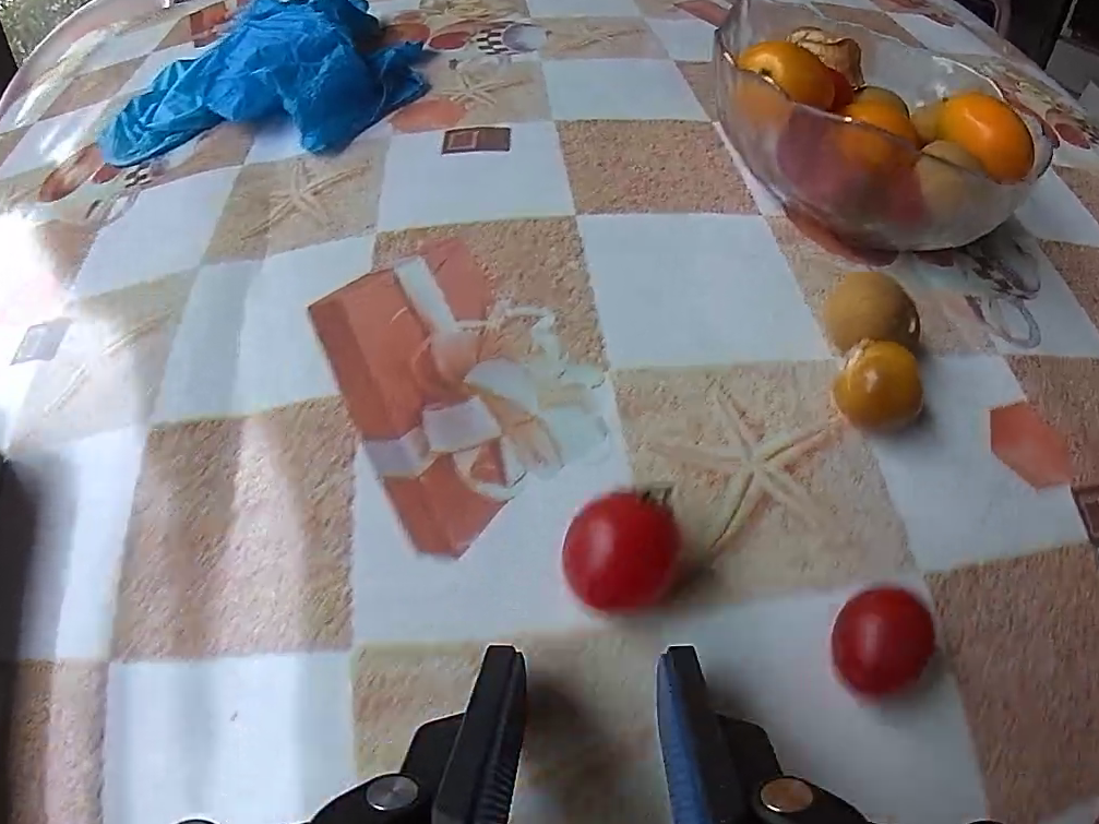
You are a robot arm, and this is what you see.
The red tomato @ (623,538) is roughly 22 millimeters across.
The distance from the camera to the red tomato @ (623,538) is 122 millimeters.
